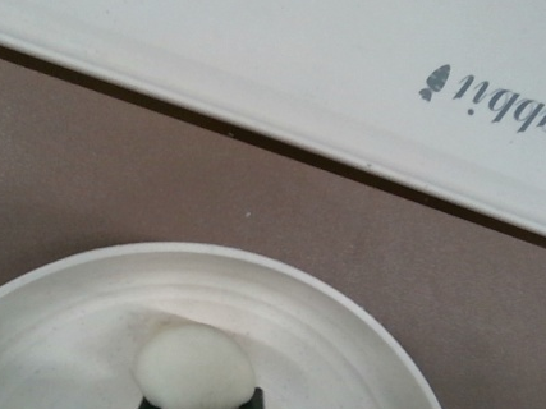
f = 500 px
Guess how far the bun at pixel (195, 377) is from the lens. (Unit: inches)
I'd say 5.5 inches.
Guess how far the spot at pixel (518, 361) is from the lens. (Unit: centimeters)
That's 19.6 centimeters.
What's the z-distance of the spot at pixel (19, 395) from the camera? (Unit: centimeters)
15.2 centimeters.
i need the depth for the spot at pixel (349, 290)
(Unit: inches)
Looks like 7.2 inches.
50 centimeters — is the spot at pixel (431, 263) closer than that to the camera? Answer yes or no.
Yes
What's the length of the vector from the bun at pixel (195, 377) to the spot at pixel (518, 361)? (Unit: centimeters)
They're about 13.1 centimeters apart.
